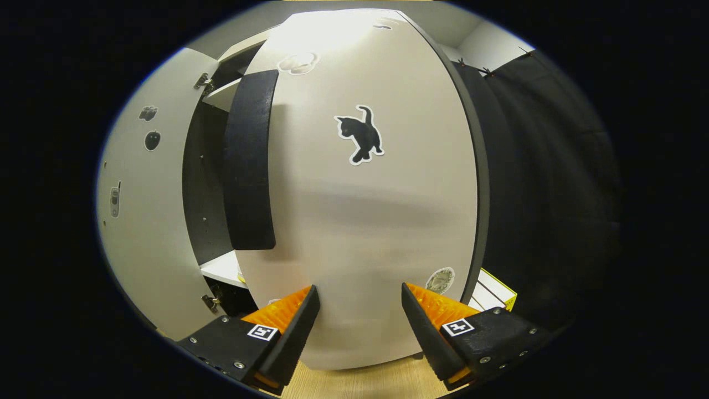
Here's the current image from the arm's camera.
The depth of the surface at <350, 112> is 13.6 cm.
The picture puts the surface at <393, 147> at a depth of 14.6 cm.
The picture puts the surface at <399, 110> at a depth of 14.4 cm.
